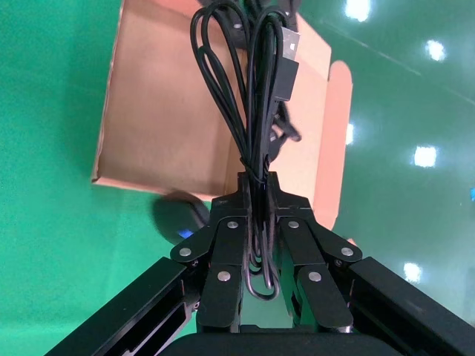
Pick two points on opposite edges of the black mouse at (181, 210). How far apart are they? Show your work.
Real size: about 6.2 cm
Edge pixels: (158, 228), (198, 198)
Size in pixels = sqrt((198 - 158)^2 + (228 - 198)^2) = 50 px
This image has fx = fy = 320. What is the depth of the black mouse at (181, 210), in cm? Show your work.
Depth = focal length * real size / size in pixels = 320 * 6.2 / 50 = 39.7 cm
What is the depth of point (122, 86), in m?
0.37
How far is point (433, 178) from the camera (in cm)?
68.7
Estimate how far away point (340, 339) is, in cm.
6.5
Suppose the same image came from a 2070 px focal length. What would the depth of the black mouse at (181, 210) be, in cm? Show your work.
Depth = focal length * real size / size in pixels = 2070 * 6.2 / 50 = 256.7 cm
